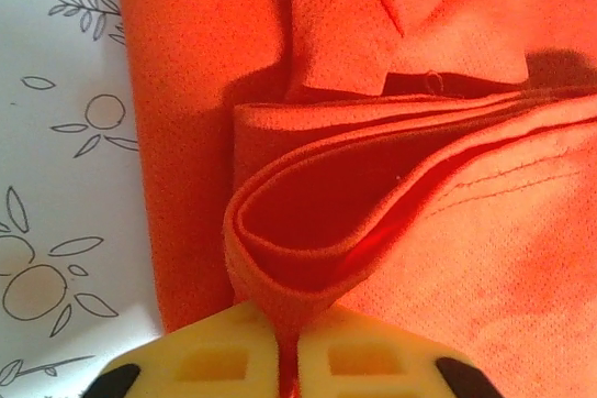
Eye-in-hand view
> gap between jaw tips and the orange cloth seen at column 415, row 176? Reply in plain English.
The fingertips are 44 millimeters from the orange cloth.
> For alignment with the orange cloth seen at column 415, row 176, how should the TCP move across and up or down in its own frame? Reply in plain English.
It's 31 millimeters right and 23 millimeters up in the gripper's frame.
